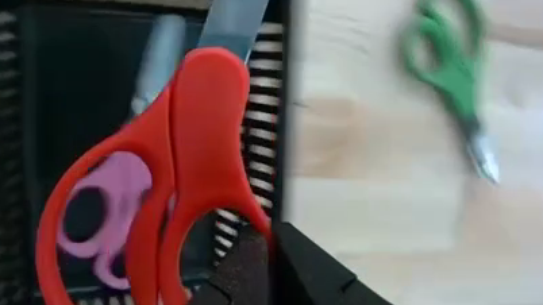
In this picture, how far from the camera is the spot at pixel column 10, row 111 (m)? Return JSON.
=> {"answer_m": 0.159}
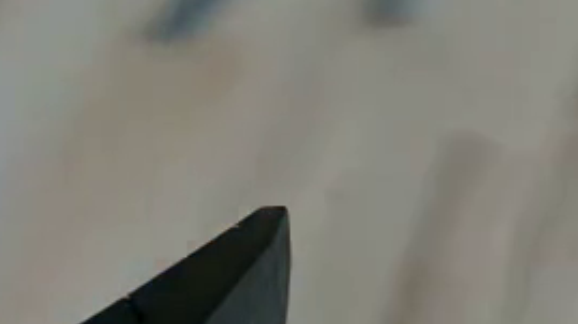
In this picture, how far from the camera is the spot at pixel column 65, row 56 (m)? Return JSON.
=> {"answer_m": 0.279}
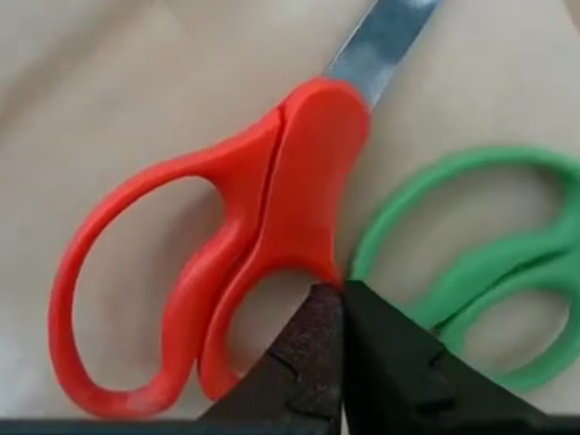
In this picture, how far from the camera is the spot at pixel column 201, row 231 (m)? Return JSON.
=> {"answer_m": 0.106}
